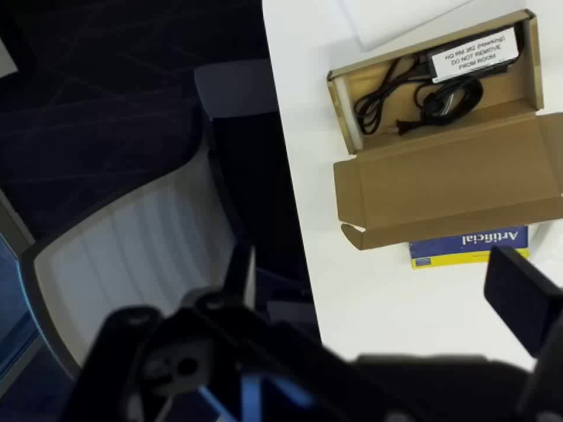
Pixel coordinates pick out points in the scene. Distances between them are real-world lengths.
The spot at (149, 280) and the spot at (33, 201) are 149 cm apart.
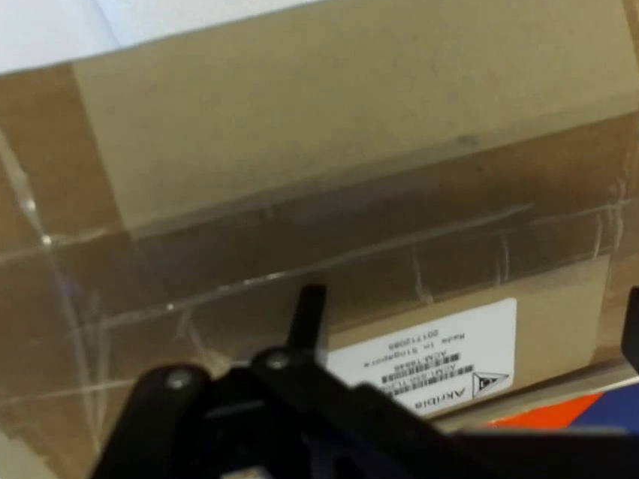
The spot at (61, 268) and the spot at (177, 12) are 16 cm apart.
